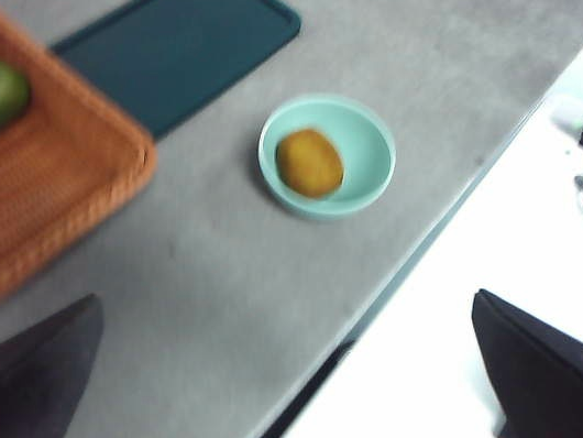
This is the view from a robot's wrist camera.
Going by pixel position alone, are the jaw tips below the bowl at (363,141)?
Yes.
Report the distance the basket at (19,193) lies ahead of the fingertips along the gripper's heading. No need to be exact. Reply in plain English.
It's 12 inches.
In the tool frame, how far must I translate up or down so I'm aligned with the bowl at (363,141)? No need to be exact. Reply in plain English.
For the arm to point straight at the bowl at (363,141), its up/down shift in gripper coordinates is 2 inches down.
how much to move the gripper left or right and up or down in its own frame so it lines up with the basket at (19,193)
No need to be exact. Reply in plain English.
The gripper should go 9 inches left and 3 inches down.
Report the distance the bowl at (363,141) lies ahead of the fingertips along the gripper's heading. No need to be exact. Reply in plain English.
It's 14 inches.
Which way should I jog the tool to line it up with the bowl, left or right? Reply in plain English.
Easy: right.
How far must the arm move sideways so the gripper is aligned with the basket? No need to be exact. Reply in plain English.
Looks like 9 inches left.
